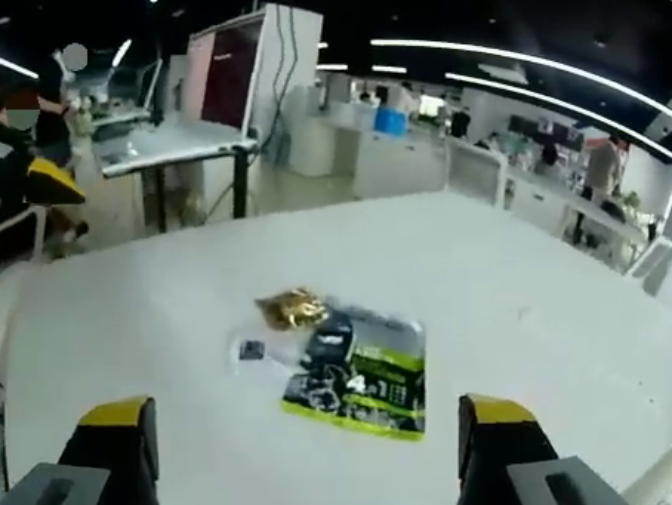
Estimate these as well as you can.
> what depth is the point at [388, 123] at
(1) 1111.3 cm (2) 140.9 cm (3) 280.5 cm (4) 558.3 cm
3
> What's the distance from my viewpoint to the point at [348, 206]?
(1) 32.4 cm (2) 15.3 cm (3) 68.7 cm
3
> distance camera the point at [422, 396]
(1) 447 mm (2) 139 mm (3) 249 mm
3
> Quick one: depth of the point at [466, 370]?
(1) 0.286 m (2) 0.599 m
1
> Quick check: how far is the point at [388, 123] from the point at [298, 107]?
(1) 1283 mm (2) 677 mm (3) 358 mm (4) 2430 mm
1
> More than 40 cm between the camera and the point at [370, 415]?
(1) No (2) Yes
1
